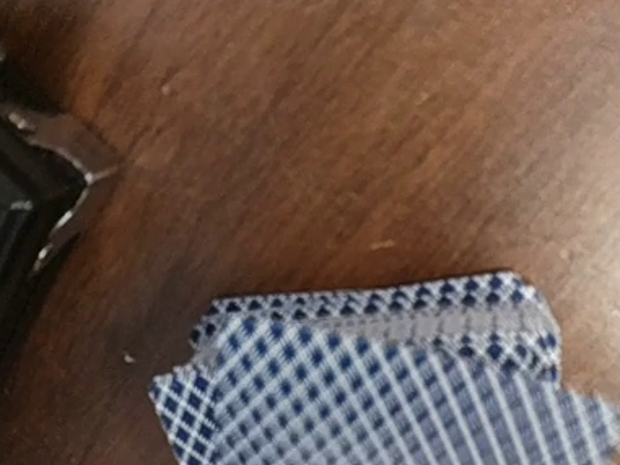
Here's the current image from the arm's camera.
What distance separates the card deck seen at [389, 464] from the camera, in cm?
~7.8 centimetres

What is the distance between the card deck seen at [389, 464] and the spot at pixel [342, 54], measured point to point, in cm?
~6.6 centimetres

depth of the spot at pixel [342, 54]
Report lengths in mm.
~88 millimetres

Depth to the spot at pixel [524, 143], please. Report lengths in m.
~0.086 metres

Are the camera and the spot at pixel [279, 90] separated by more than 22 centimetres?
No

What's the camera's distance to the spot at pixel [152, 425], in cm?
~11.5 centimetres

